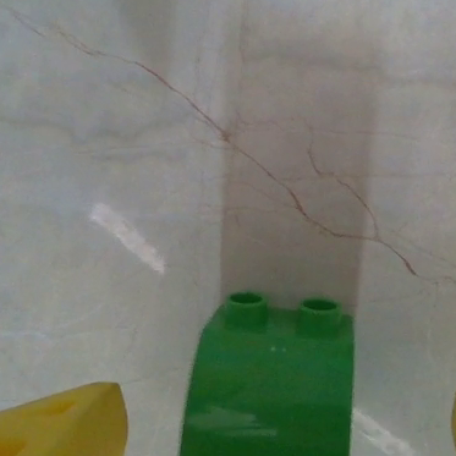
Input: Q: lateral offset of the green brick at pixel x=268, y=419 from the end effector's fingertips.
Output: left 0.4 cm
